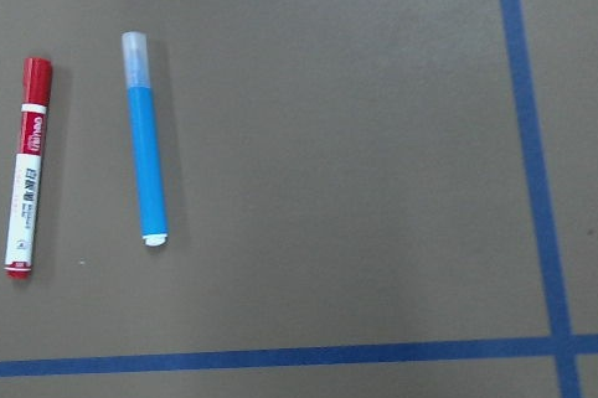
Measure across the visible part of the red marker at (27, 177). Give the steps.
Actual size: about 14.3 cm
Edge pixels: (17, 278), (39, 58)
Size in the image = sqrt((39 - 17)^2 + (278 - 58)^2) = 221 px
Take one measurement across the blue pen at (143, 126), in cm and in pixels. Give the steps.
Actual size: about 13.5 cm
Edge pixels: (133, 31), (156, 245)
Size in the image = sqrt((156 - 133)^2 + (245 - 31)^2) = 215 px
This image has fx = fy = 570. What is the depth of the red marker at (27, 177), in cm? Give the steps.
Depth = focal length * actual size / size in the image = 570 * 14.3 / 221 = 36.9 cm
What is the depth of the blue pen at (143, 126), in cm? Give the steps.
Depth = focal length * actual size / size in the image = 570 * 13.5 / 215 = 35.8 cm
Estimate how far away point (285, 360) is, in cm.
33.0
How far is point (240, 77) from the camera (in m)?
0.350
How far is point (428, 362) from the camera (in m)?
0.310
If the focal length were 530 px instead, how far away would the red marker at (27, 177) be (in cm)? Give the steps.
Depth = focal length * actual size / size in the image = 530 * 14.3 / 221 = 34.3 cm
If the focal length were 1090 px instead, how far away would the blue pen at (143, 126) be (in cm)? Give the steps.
Depth = focal length * actual size / size in the image = 1090 * 13.5 / 215 = 68.4 cm
